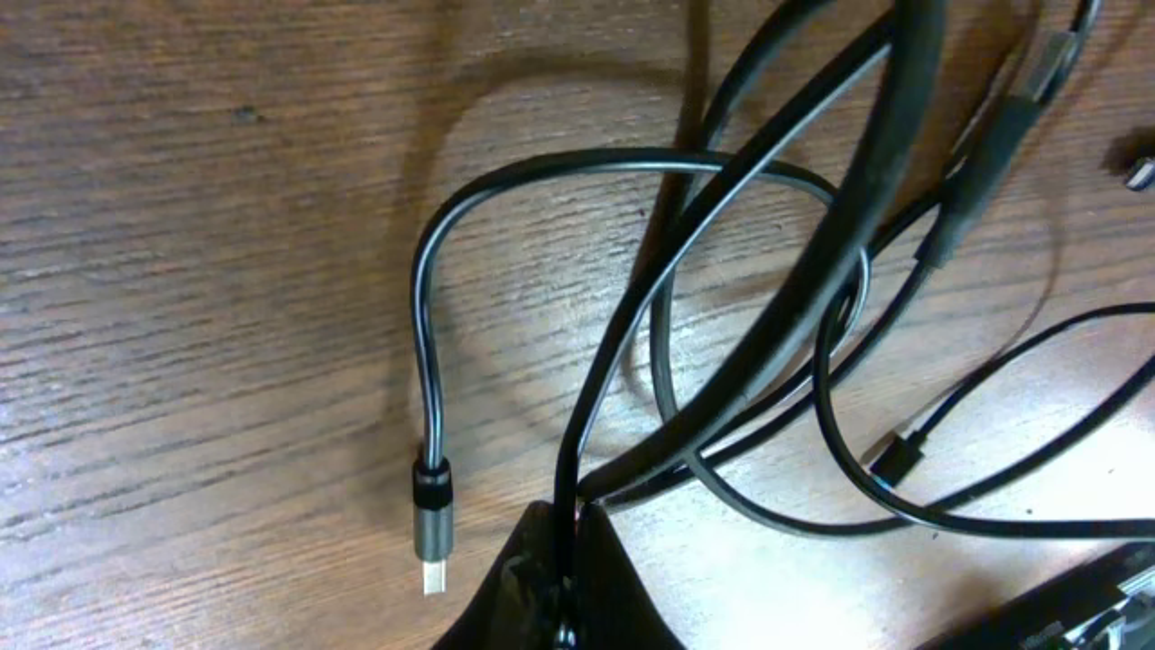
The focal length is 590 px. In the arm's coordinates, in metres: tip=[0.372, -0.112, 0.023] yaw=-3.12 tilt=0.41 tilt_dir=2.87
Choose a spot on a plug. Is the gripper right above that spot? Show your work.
Plug: at (430, 479)
Going straight down, the gripper lands at: (510, 405)
Error right in the picture ≈ -0.018 m
Error up in the picture ≈ -0.012 m
Picture right, in the arm's axes = (cos(yaw), sin(yaw)) = (cos(-3.12), sin(-3.12)) = (-1.000, -0.022)
Picture up, in the arm's axes = (-sin(yaw), cos(yaw)) = (0.022, -1.000)
Move = error right · picture right + error up · picture up = -0.018 · (-1.000, -0.022) + (-0.012) · (0.022, -1.000) = (0.018, 0.012) m
New position = tip + move = (0.372, -0.112) + (0.018, 0.012) = (0.390, -0.100) m
Distance to move = √(0.018² + 0.012²) = 0.022 m
Lined up (within 0.02 m)? 0.022 ≥ 0.02, so no
